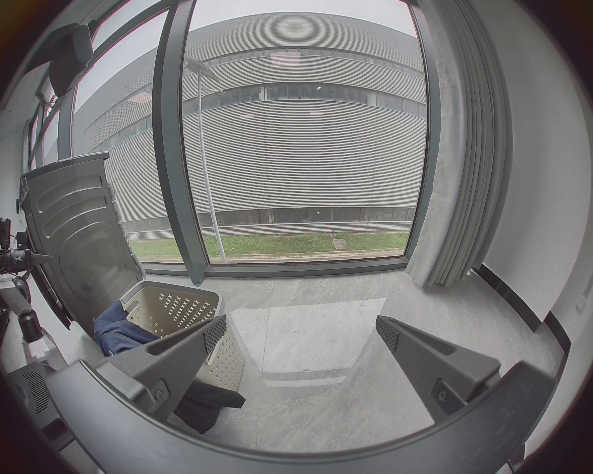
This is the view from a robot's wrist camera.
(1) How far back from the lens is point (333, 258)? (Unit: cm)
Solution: Depth: 106.7 centimetres.
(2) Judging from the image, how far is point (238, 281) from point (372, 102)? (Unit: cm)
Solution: Somewhere around 130.7 centimetres.
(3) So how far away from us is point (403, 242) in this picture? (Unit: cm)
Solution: Roughly 105.1 centimetres.
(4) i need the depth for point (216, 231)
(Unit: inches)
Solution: Its depth is about 37.2 inches.
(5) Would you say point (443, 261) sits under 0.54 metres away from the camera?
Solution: no
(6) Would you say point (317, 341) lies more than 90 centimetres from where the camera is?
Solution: no
